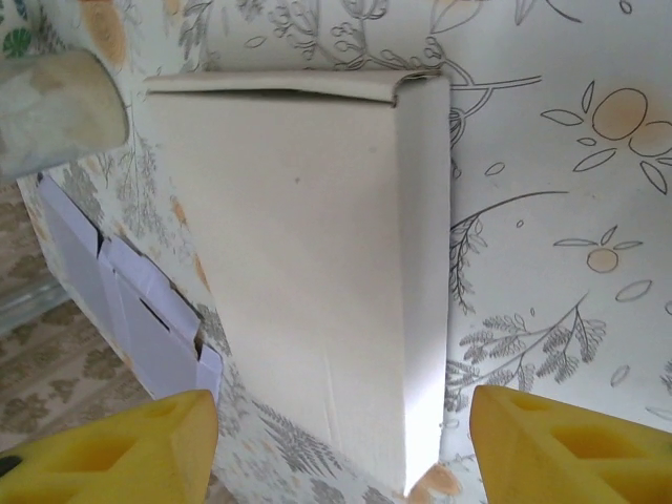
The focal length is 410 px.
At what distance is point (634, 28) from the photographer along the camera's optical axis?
0.093m

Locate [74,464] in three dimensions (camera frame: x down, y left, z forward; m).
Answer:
(0.035, 0.043, 0.066)

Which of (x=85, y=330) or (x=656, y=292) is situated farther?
(x=85, y=330)

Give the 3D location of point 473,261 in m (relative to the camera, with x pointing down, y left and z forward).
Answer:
(0.004, -0.049, 0.151)

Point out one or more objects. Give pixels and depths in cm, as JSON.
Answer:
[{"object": "paper box", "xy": [306, 273], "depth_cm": 16.7}]

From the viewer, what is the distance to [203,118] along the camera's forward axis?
0.536 ft

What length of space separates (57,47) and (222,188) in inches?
8.62

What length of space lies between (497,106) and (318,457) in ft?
1.026

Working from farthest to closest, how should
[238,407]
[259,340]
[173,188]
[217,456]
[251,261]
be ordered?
[217,456]
[238,407]
[173,188]
[259,340]
[251,261]

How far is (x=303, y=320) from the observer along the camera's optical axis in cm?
18.6

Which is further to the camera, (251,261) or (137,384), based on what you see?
(137,384)

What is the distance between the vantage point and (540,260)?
0.439ft

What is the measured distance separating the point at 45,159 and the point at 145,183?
0.215 ft

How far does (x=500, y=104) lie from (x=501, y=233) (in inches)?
1.67

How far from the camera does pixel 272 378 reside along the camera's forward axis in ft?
0.790

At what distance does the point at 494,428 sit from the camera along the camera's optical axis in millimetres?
81

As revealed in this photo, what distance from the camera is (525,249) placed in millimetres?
136

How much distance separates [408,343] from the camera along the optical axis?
0.504 feet
